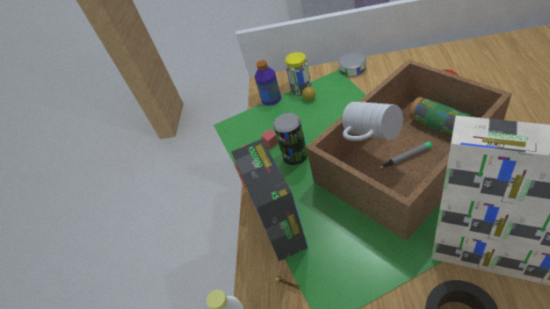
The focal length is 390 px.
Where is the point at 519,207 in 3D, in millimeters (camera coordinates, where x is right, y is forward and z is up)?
(356, 546, -77)

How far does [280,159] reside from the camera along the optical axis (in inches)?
39.67

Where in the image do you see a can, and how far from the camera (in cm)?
(290,139), 91.3 cm

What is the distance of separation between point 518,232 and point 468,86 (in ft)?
1.356

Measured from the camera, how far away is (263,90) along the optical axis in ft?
3.724

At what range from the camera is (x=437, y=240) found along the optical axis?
2.235 ft

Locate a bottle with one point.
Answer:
(267, 84)

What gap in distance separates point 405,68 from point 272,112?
1.267ft

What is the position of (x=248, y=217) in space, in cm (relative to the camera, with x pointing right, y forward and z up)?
(-6.1, 90.3, -14.6)

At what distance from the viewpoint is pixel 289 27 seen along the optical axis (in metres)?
1.222

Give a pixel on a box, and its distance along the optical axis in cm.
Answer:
(271, 198), 67.6 cm

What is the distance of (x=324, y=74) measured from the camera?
4.025 feet

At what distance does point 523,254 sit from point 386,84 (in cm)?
48.4

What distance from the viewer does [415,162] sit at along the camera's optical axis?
2.954 ft

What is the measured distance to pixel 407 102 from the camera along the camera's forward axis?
105.0cm

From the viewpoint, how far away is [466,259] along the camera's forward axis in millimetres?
689

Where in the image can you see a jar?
[298, 72]

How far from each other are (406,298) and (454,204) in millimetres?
215
